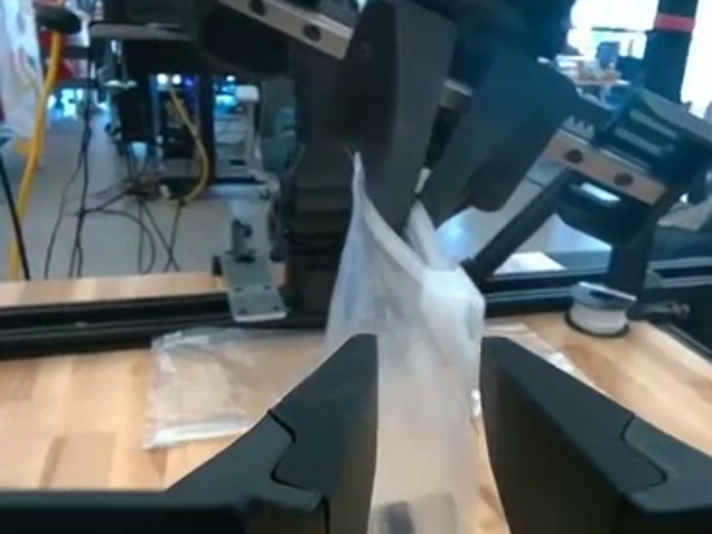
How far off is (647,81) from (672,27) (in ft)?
0.180

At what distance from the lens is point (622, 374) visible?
1.846ft

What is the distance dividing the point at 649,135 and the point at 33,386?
0.493 metres

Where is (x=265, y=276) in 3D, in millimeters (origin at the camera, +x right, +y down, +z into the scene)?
(-97, 10, 681)

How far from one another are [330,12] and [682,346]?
0.556m

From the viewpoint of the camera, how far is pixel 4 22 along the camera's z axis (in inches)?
133.39

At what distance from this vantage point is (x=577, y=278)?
72.8cm

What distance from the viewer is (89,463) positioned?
42.8 cm

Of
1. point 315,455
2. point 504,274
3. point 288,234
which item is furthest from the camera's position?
point 504,274

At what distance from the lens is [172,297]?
0.640 meters

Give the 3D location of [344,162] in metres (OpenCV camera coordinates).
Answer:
(-0.010, -0.097, 0.585)

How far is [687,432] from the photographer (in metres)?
0.483

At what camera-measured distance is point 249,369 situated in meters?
0.549

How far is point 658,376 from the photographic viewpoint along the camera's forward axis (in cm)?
56.1

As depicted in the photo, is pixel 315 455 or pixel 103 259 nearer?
pixel 315 455

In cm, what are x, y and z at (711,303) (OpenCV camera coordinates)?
(42.8, 4.4, 73.6)

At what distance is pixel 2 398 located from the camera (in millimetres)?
498

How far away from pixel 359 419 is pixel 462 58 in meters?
0.155

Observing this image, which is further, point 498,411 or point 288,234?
point 288,234

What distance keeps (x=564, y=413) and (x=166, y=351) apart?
537mm

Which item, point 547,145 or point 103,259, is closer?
point 547,145

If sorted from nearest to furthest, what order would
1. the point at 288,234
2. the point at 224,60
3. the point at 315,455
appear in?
the point at 315,455, the point at 224,60, the point at 288,234

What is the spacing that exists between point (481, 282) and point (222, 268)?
0.938 ft
